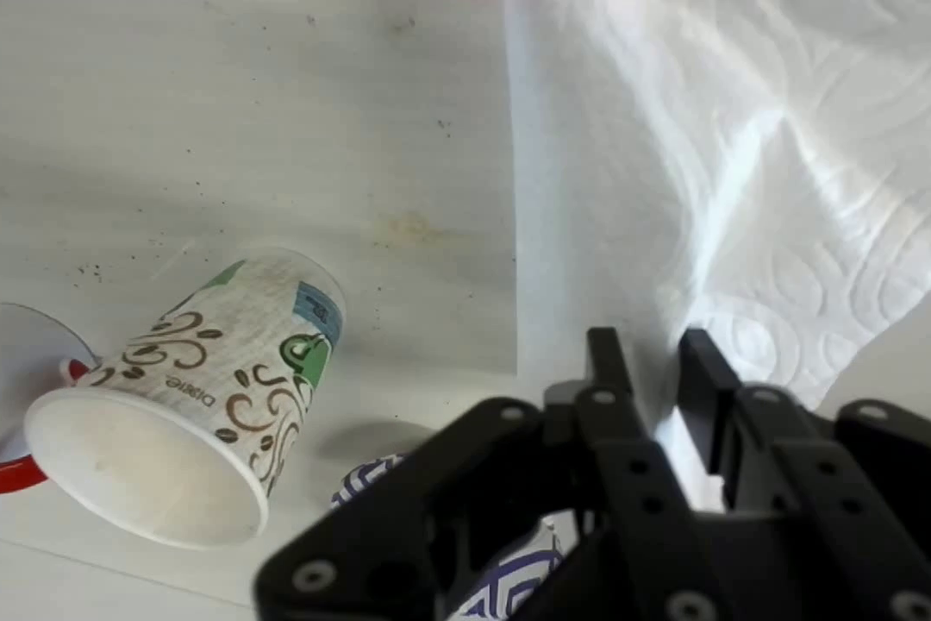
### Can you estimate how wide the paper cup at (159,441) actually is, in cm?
7.8 cm wide.

